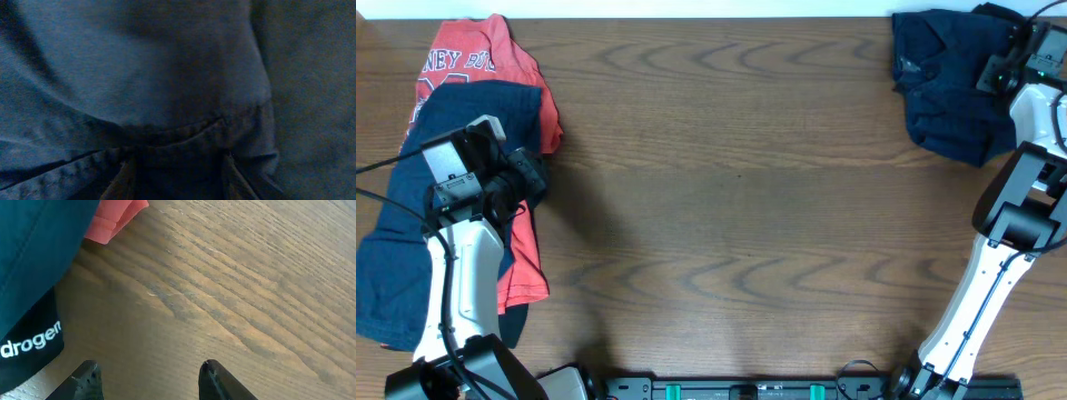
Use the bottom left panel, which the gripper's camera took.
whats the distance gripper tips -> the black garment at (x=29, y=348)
10.5 cm.

